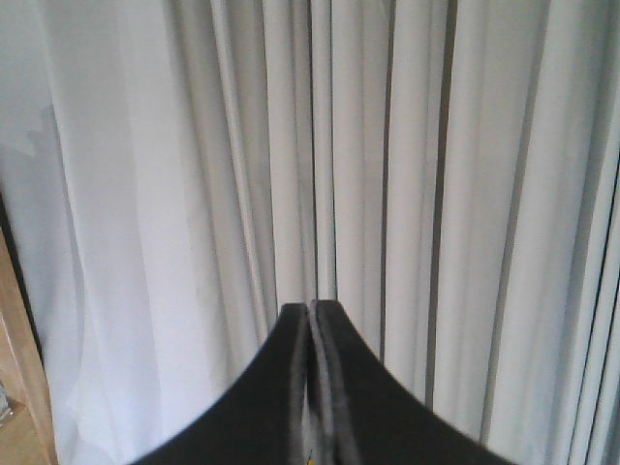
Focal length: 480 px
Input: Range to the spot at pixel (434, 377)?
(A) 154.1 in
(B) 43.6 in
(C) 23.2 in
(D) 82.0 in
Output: (B) 43.6 in
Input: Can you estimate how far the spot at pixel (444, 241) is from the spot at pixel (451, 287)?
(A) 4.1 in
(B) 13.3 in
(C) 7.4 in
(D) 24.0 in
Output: (A) 4.1 in
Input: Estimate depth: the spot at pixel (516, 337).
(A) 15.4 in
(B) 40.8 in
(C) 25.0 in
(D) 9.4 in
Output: (B) 40.8 in
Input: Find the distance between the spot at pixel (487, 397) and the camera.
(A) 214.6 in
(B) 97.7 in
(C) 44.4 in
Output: (C) 44.4 in
